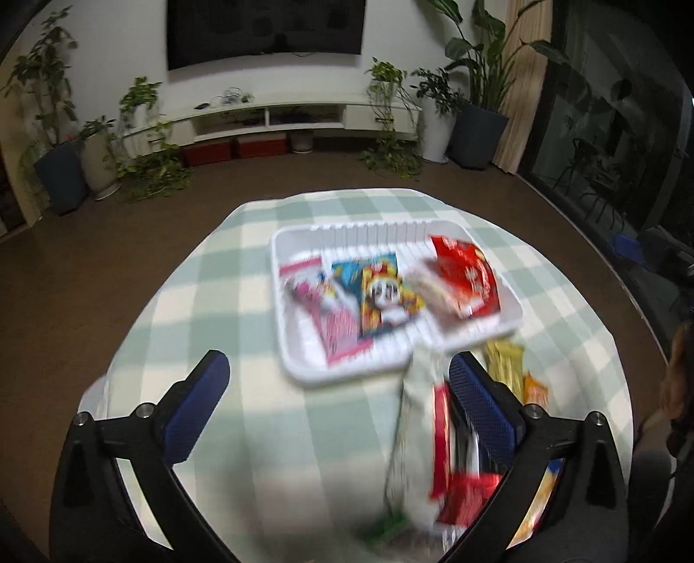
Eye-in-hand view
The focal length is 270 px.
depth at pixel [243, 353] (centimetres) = 25.0
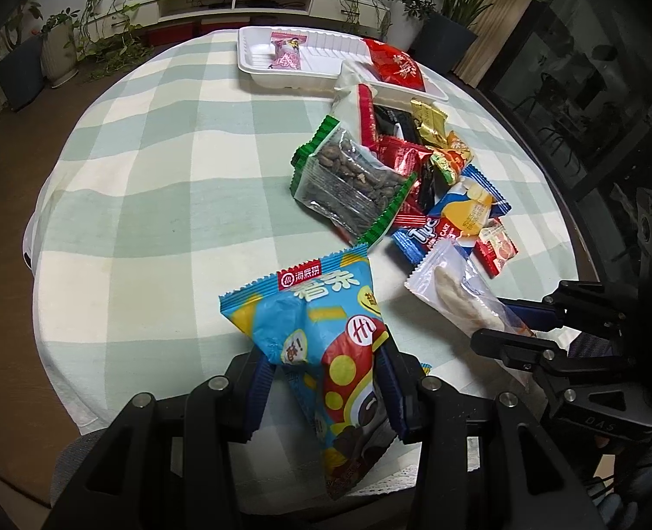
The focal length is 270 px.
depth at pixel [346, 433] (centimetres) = 8.0
